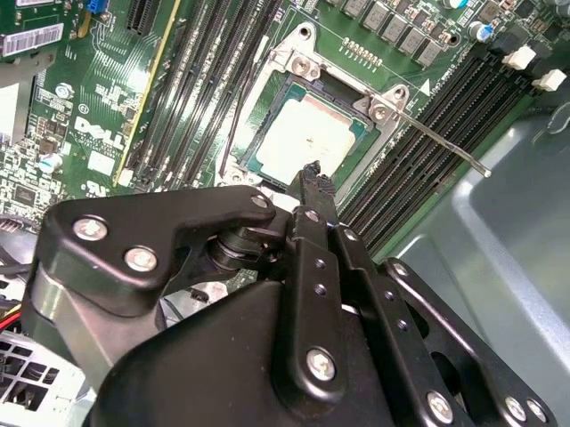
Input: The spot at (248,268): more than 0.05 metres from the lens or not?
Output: Yes.
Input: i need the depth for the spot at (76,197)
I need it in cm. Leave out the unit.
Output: 21.4
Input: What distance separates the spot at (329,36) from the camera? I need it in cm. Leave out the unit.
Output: 16.3
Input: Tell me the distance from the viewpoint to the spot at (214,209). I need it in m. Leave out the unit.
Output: 0.098
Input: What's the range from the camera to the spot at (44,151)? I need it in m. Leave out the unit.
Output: 0.195
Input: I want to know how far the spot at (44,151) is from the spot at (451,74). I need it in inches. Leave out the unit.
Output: 8.7
